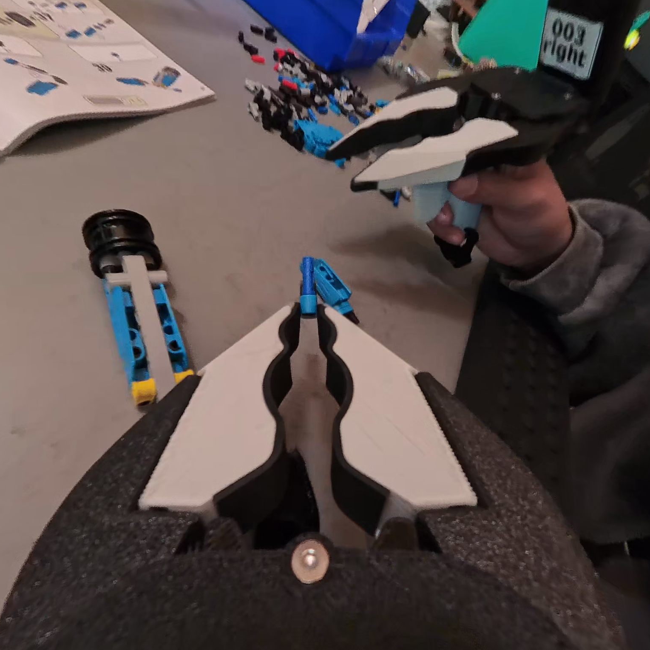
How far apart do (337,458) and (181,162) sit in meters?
0.243

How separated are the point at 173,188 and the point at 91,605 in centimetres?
22.8

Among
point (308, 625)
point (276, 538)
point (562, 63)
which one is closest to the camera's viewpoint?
point (308, 625)

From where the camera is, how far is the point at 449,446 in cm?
7.4

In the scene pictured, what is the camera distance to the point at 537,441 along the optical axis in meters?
0.233

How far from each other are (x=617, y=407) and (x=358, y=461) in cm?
33.2

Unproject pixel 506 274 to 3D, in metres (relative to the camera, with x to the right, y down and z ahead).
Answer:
(0.173, -0.046, 0.336)

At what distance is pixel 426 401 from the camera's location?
86mm

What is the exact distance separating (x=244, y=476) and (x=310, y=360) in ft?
0.455

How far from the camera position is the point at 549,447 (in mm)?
236

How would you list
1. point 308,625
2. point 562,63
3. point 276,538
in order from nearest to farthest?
1. point 308,625
2. point 276,538
3. point 562,63

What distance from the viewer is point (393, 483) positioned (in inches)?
2.60

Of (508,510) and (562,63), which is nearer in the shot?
(508,510)

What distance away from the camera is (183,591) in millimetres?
46

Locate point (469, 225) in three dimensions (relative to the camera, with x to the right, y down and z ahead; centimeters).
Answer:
(12.5, -8.4, 30.6)

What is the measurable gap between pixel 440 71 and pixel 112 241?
976 mm

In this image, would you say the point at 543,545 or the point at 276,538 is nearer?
the point at 543,545

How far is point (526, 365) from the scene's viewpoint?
0.281 meters

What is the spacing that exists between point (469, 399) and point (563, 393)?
0.118 metres

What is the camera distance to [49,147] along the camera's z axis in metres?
0.194

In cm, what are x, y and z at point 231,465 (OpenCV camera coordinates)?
(-1.9, 2.9, 6.8)

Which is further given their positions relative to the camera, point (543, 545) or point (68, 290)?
point (68, 290)

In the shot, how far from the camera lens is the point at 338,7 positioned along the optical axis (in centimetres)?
41.8
